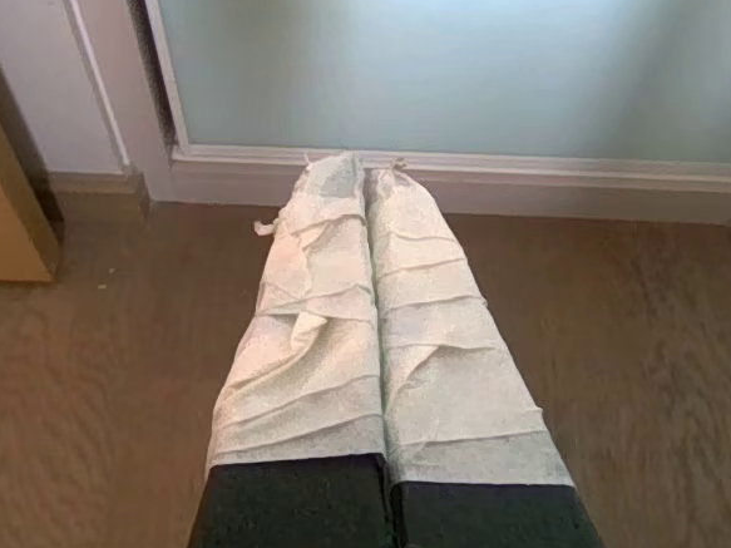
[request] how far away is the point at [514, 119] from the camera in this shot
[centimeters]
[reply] 85.2 centimeters.
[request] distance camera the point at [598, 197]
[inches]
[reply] 36.5 inches.
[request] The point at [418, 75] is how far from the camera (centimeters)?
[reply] 79.6 centimeters.
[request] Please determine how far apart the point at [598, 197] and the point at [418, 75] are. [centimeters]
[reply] 26.7 centimeters.
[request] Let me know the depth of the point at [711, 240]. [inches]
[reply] 37.3 inches.
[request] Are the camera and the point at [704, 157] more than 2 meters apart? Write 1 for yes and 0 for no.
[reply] 0
